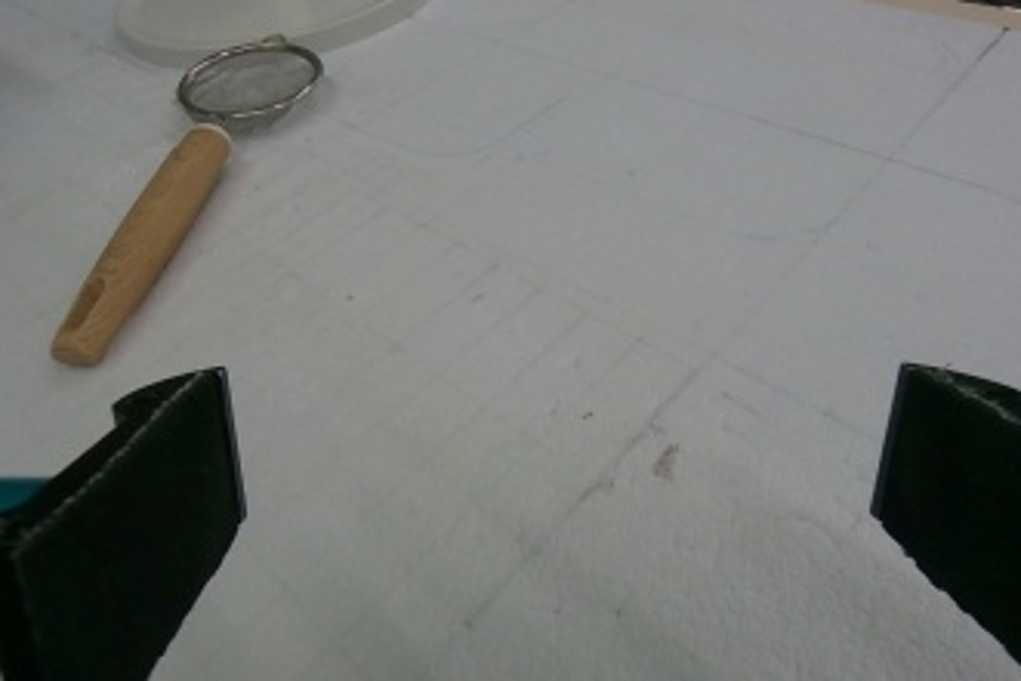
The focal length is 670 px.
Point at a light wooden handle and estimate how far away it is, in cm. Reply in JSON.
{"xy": [131, 263], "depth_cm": 23.5}
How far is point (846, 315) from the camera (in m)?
0.200
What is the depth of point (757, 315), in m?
0.204
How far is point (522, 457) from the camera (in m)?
0.179
